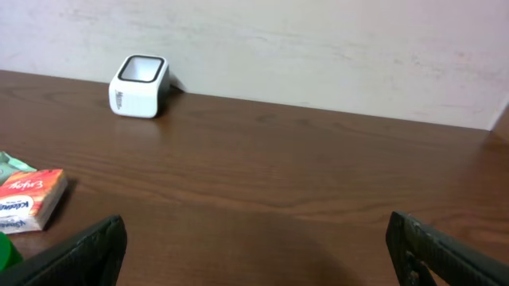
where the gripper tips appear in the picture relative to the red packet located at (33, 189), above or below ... Below
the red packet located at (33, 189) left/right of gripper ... Left
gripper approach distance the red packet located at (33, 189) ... 150 mm
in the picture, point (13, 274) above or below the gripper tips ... Below
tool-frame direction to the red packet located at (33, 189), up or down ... Down
